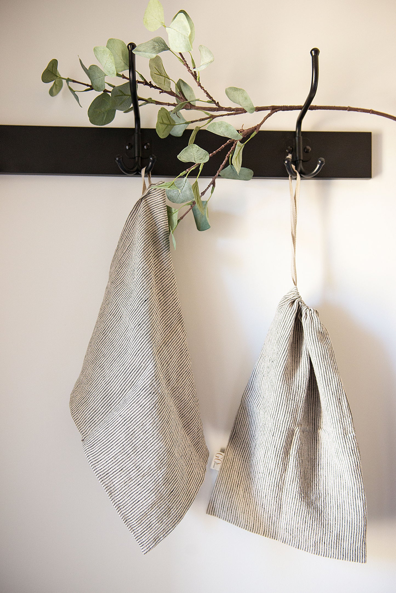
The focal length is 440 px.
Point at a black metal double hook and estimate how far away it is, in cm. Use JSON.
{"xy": [137, 125], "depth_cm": 58.9}
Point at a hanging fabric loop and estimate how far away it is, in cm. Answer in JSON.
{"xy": [294, 217], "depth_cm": 60.4}
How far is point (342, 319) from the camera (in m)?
0.651
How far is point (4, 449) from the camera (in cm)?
64.7
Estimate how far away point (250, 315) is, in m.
0.652
